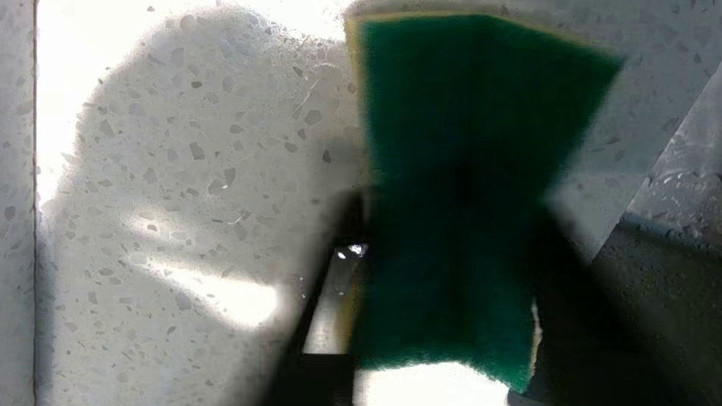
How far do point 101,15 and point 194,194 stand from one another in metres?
0.05

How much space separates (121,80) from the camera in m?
0.13

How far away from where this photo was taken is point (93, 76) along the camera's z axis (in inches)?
5.06

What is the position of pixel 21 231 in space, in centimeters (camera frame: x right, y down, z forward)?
(-9.5, 0.8, 14.3)

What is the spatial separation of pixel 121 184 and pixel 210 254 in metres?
0.03

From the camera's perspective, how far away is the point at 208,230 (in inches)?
5.67

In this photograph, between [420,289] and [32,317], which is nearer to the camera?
[420,289]

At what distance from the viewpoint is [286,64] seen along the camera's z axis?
0.12 meters

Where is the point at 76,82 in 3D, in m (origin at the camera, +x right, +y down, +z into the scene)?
(-0.071, -0.030, 0.130)

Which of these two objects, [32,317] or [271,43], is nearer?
[271,43]

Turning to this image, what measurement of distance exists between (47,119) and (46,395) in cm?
10.7

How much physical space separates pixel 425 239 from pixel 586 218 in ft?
0.15

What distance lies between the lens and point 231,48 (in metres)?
0.12

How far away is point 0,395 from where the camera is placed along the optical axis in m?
0.16

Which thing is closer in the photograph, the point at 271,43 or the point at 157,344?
the point at 271,43

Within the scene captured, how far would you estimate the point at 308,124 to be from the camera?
0.419 feet

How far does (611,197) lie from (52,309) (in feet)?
0.57

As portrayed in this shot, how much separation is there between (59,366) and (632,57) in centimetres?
20.2

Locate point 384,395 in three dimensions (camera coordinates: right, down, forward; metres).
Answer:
(0.008, 0.067, 0.166)

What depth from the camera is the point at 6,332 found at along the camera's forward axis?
0.15 meters

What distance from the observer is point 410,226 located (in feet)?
0.38
